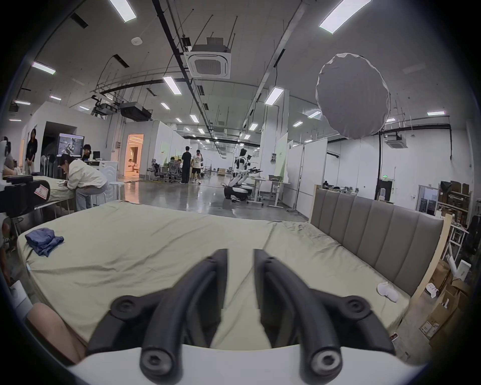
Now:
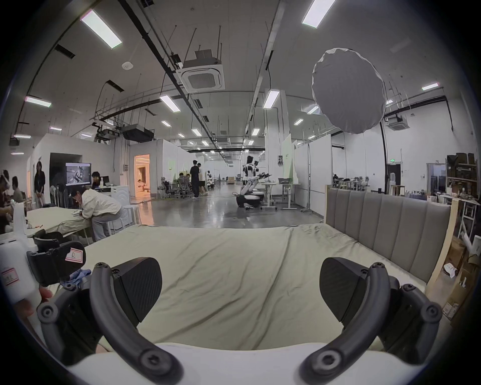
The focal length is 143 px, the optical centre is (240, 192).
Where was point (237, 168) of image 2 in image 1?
[230, 161]
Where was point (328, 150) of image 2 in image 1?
[322, 155]
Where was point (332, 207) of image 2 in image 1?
[319, 207]
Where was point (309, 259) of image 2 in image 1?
[289, 255]
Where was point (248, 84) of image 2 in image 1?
[253, 78]
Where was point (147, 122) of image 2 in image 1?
[146, 102]
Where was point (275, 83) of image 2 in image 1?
[280, 82]
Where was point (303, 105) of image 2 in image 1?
[305, 108]
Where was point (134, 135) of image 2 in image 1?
[132, 113]
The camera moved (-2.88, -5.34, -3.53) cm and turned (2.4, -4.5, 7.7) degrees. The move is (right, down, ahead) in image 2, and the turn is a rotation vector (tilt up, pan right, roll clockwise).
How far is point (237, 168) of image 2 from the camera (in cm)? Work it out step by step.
In image 1: (230, 161)
Lens distortion: small
With the camera's turn undone = (230, 161) rotated by (-2.4, 4.5, -7.7) degrees = (238, 168)
Shift in x = 238 - 237 = 1 px, too small to triangulate
Estimated depth: about 818.2 cm
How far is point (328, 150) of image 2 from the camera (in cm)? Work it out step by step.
In image 1: (322, 155)
Lens distortion: too large to triangulate
Estimated depth: about 247.5 cm
